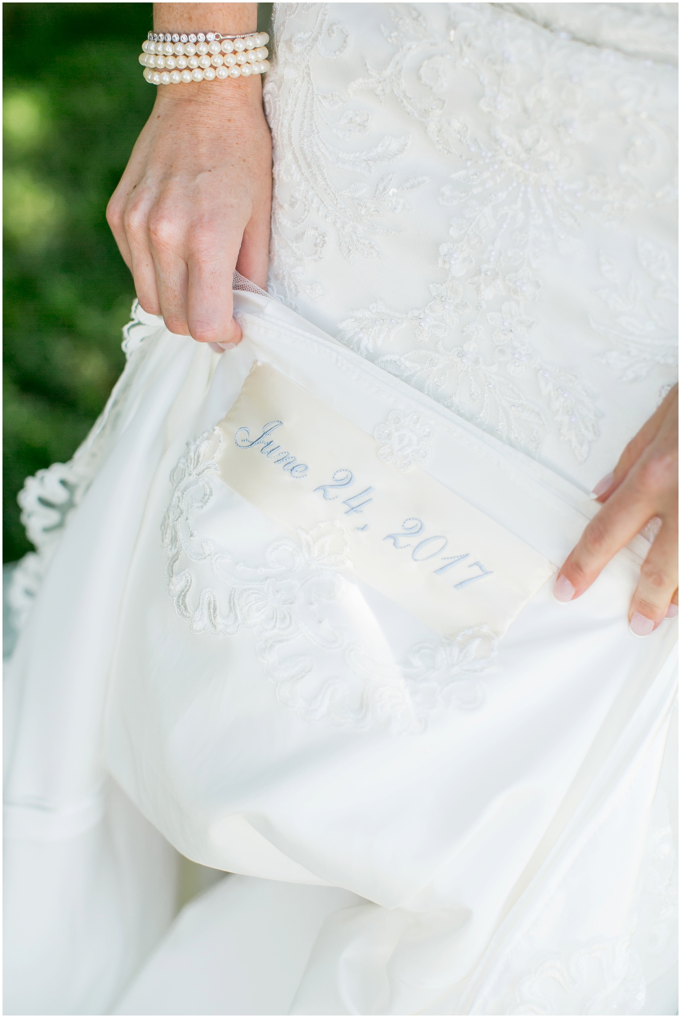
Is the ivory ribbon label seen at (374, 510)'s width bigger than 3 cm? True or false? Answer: True
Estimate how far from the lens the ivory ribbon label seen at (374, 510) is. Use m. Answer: 0.462 m
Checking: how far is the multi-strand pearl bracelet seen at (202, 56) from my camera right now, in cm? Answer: 49.8 cm
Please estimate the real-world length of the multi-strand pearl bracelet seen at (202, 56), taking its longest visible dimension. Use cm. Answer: 6.4 cm
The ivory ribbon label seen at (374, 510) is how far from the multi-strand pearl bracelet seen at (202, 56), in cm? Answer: 24.4 cm
